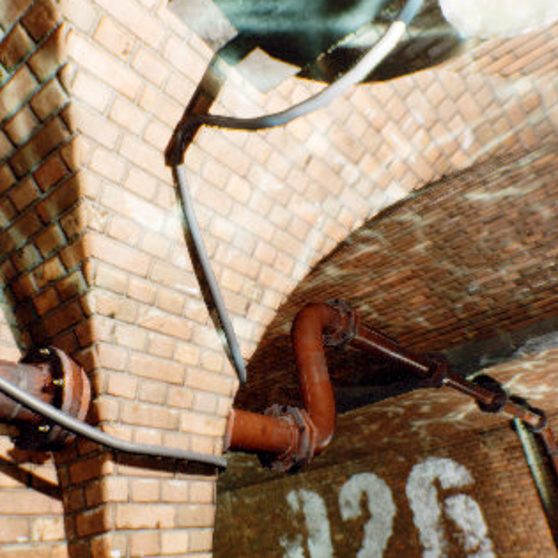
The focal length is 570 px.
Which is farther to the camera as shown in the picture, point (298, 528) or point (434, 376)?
point (298, 528)

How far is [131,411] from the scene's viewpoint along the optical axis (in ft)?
6.80

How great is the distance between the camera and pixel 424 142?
3.17m

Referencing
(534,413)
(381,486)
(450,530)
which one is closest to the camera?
(534,413)

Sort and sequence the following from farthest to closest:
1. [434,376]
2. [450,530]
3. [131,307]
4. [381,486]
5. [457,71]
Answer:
[381,486], [450,530], [434,376], [457,71], [131,307]

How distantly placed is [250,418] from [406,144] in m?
1.65

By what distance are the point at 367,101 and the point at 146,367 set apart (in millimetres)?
1610

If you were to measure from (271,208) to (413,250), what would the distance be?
242 centimetres

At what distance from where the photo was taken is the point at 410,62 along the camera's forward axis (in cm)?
276

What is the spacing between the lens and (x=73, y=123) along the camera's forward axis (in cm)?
186

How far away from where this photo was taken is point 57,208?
1982mm

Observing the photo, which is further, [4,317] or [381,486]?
[381,486]

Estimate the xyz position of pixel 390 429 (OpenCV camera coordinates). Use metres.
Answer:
(2.01, 2.80, 10.48)

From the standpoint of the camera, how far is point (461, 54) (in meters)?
2.83

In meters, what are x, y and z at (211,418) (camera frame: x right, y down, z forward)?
(-0.30, 0.62, 2.43)

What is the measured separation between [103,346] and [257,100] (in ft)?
3.85

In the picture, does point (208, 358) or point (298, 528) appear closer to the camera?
point (208, 358)

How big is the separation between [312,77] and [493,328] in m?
4.16

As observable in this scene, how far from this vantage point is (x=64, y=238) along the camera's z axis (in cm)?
200

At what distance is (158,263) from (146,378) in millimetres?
454

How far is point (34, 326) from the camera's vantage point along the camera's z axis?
84.2 inches

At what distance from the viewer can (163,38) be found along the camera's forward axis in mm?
1992

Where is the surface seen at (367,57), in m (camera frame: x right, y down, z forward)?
(0.25, -0.64, 1.73)
